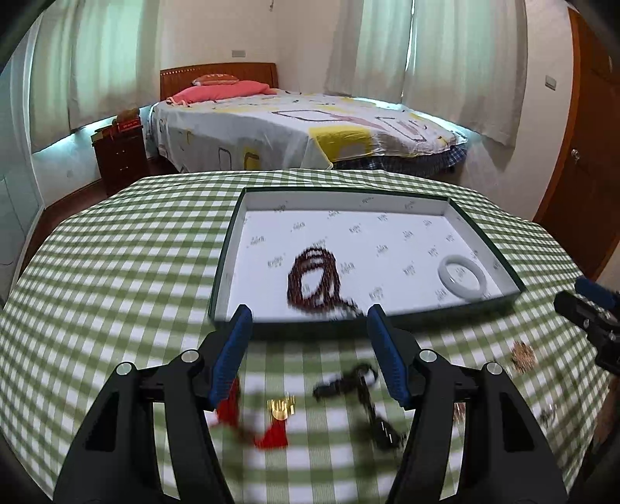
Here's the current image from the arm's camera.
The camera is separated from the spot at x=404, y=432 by 123 mm.
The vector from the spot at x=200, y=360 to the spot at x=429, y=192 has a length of 555 mm.
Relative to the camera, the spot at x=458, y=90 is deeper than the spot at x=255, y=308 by 869 mm.
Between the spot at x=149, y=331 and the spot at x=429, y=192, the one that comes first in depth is the spot at x=149, y=331.
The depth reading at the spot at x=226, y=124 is 690 mm.
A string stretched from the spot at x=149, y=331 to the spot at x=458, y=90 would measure 1815 mm.
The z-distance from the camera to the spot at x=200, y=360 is 71 mm.
